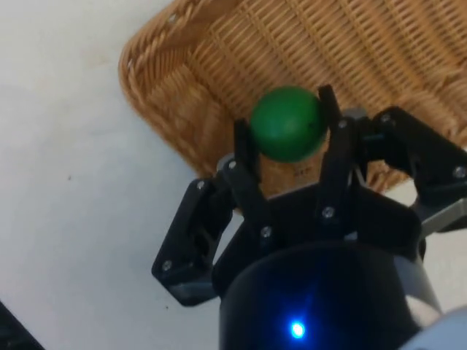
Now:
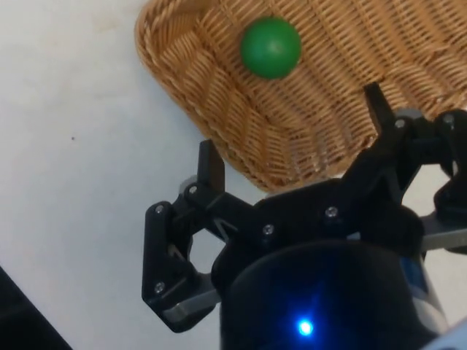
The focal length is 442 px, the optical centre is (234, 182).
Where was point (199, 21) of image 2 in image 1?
[191, 53]
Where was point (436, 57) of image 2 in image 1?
[449, 83]
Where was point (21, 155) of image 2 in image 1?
[18, 195]
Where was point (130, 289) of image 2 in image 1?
[136, 327]
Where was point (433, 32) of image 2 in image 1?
[444, 55]
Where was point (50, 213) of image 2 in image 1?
[51, 252]
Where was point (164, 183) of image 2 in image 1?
[165, 219]
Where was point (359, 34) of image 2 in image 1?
[362, 60]
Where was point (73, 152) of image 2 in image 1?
[70, 190]
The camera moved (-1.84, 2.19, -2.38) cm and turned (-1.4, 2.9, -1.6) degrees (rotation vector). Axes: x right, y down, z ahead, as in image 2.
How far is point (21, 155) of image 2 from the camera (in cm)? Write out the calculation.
Same point in image 1: (18, 195)
Lens distortion: small
Corrected for the turn = (18, 195) rotated by (1.4, -2.9, 1.6) degrees = (-11, 178)
Shift in x = -11 - 21 = -32 px
Pixels from centre = -11 - 234 = -245 px
Depth = (focal length × move right - pixels from centre × move ahead) / shift = (442 × (-1.84) - (-245) × (-2.38)) / (-32) = (-813.28 - 583.1) / (-32) = -1396.38 / (-32) = 43.6 cm
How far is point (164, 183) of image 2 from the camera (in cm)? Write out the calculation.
Same point in image 1: (165, 219)
Lens distortion: small
Corrected for the turn = (165, 219) rotated by (1.4, -2.9, 1.6) degrees = (141, 206)
Shift in x = 141 - 164 = -23 px
Pixels from centre = 141 - 234 = -93 px
Depth = (focal length × move right - pixels from centre × move ahead) / shift = (442 × (-1.84) - (-93) × (-2.38)) / (-23) = (-813.28 - 221.34) / (-23) = -1034.62 / (-23) = 45.0 cm
